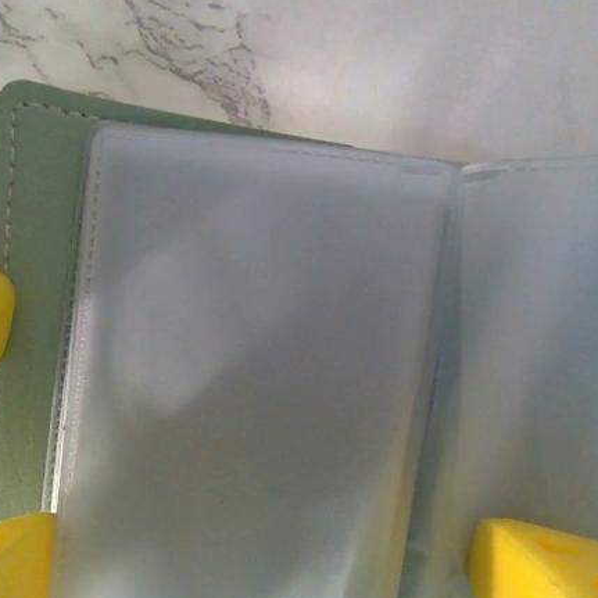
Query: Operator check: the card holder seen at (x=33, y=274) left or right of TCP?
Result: Left, as far as I can tell.
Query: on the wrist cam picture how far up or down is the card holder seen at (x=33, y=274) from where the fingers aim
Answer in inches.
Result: Nudge it 1.7 inches up.
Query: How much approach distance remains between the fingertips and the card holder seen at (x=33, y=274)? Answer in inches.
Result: I'd say 0.6 inches.
